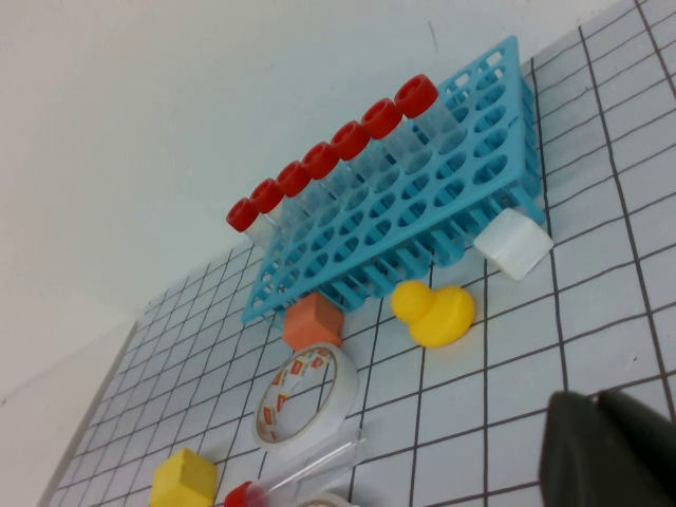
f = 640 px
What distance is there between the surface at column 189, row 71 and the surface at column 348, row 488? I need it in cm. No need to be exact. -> 44 cm
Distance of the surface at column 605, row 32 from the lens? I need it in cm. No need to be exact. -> 51 cm
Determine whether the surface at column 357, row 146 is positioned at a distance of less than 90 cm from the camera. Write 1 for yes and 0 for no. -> 1
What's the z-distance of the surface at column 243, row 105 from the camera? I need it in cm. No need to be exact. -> 65 cm
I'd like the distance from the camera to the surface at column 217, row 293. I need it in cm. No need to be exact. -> 72 cm
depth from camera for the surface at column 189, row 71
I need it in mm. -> 639 mm
